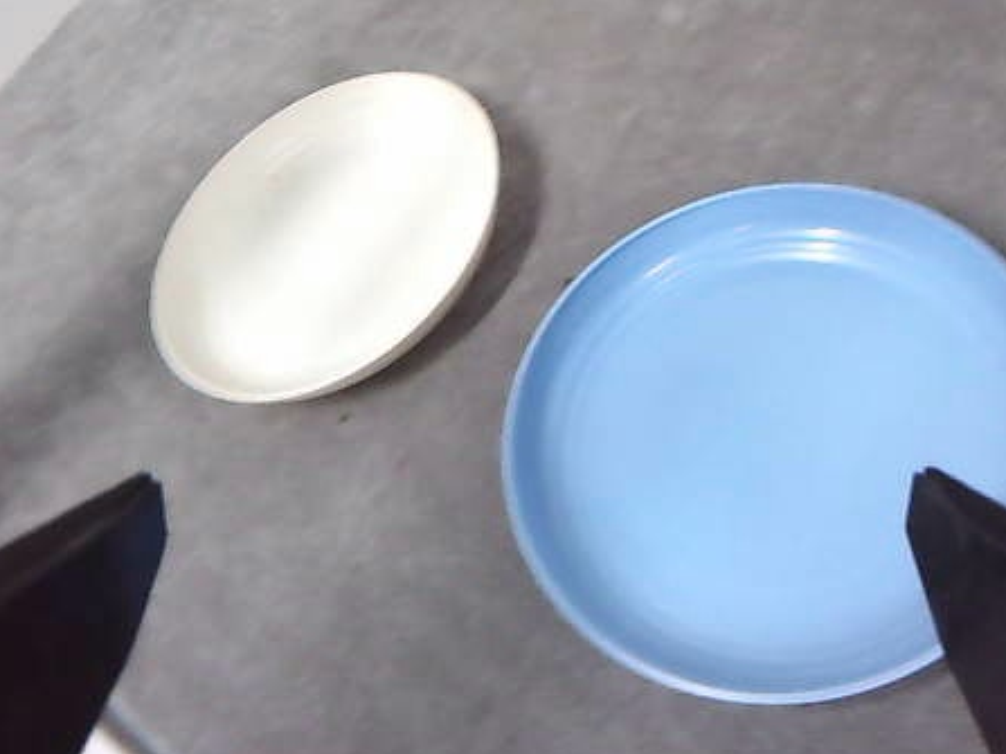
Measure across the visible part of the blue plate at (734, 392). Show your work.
True size: about 19.7 cm
Edge pixels: (598, 647), (964, 232)
Size in the image = sqrt((964 - 598)^2 + (647 - 232)^2) = 553 px
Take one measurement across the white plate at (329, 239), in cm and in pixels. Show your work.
True size: about 19.7 cm
Edge pixels: (174, 373), (480, 111)
Size in the image = sqrt((480 - 174)^2 + (373 - 111)^2) = 403 px
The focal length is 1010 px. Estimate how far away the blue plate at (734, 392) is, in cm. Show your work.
Depth = focal length * true size / size in the image = 1010 * 19.7 / 553 = 36.0 cm
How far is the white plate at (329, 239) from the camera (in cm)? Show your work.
Depth = focal length * true size / size in the image = 1010 * 19.7 / 403 = 49.4 cm
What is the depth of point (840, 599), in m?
0.336
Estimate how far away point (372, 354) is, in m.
0.450
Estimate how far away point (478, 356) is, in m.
0.458
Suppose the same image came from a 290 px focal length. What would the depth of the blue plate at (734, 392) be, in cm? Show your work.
Depth = focal length * true size / size in the image = 290 * 19.7 / 553 = 10.3 cm
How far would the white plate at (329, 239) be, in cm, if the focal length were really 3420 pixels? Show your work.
Depth = focal length * true size / size in the image = 3420 * 19.7 / 403 = 167.2 cm
